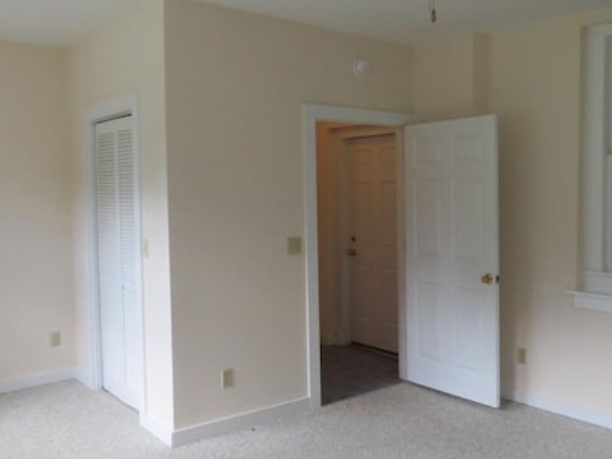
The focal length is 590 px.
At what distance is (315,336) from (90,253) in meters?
1.82

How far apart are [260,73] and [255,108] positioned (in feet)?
0.73

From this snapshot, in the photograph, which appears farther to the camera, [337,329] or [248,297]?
[337,329]

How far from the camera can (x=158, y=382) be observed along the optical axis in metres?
3.63

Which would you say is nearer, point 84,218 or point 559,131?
point 559,131

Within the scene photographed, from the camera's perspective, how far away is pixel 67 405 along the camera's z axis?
4.28 meters

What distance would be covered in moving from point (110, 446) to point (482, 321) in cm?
236

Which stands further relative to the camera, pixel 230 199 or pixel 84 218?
pixel 84 218

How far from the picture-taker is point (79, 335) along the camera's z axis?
4850 millimetres

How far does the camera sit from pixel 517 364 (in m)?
3.96

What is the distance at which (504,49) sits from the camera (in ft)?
12.9

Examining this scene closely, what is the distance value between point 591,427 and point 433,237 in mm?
1561

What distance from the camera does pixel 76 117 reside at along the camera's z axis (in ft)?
15.3

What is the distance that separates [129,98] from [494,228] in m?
2.43

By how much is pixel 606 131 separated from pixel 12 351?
4.42 metres

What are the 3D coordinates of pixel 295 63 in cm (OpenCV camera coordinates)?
(-6, -108, 383)

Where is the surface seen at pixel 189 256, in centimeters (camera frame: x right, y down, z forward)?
(-66, 15, 351)

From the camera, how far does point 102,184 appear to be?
14.5 feet

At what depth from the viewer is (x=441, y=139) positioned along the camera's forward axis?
13.2 ft

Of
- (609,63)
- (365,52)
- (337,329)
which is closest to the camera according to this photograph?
(609,63)

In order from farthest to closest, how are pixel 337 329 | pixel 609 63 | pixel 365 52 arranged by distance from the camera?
1. pixel 337 329
2. pixel 365 52
3. pixel 609 63

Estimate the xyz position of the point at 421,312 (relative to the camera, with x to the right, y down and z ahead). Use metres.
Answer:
(0.84, 0.60, 4.25)

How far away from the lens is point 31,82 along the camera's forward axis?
463 centimetres
